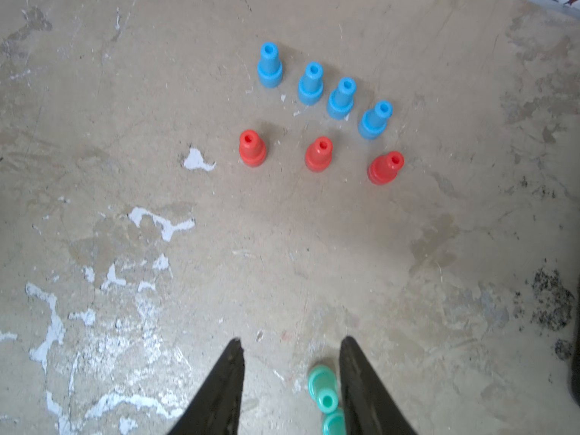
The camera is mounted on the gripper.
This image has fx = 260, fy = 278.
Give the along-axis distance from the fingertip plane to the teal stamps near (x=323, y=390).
about 5.7 centimetres
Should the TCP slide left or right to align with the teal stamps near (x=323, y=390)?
right
